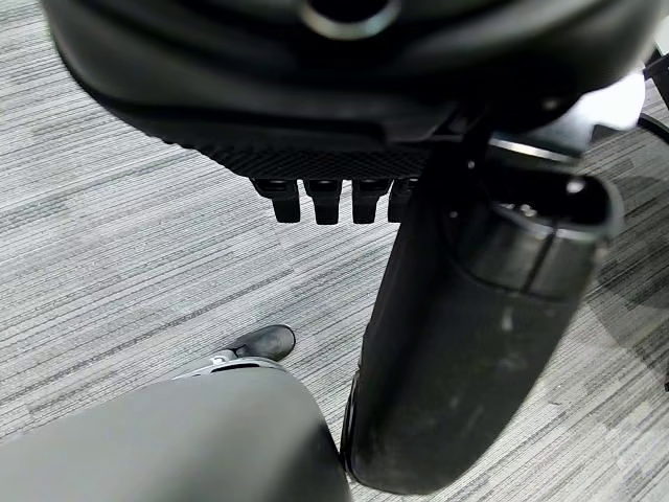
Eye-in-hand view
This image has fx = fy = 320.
When you look at this picture and think about how far things are from the camera, which would you say is nearer, the surface at (21, 417) or the surface at (363, 421)?
The surface at (363, 421).

What distance separates the surface at (636, 268) from the camera?
~81.9 centimetres.

Guess how far the surface at (218, 419) is from the lens.
~13.5 centimetres.

